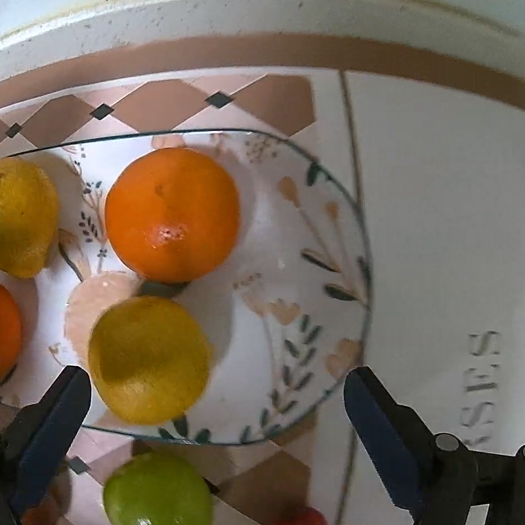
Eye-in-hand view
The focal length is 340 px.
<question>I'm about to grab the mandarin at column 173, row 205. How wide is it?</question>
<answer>Something like 2.4 inches.</answer>
